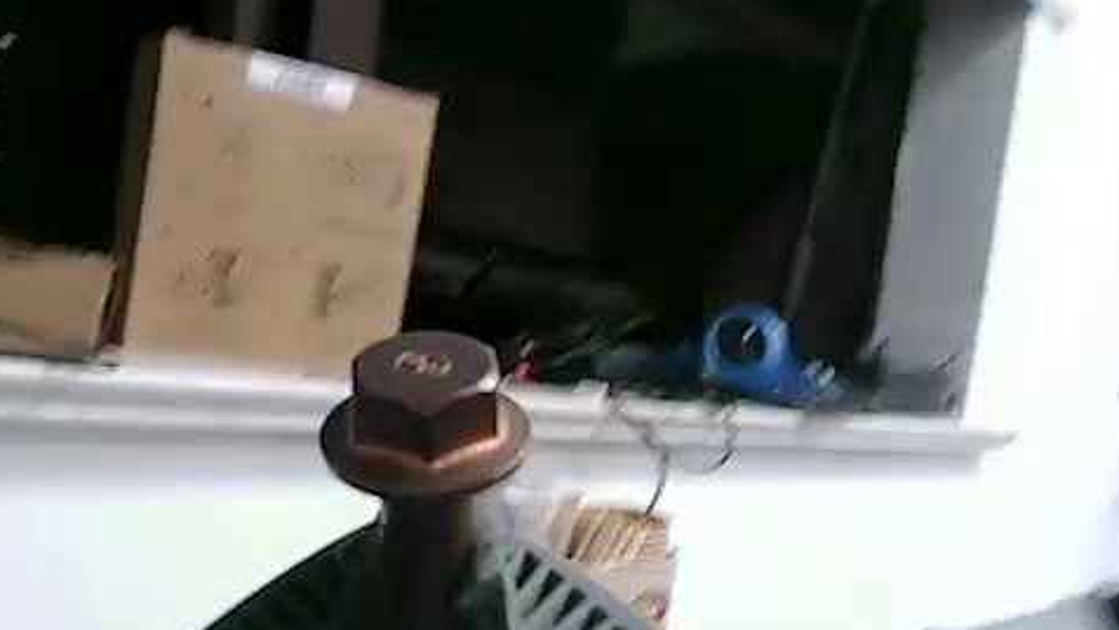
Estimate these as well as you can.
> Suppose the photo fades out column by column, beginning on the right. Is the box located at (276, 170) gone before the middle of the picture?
no
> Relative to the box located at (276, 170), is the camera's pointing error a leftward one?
no
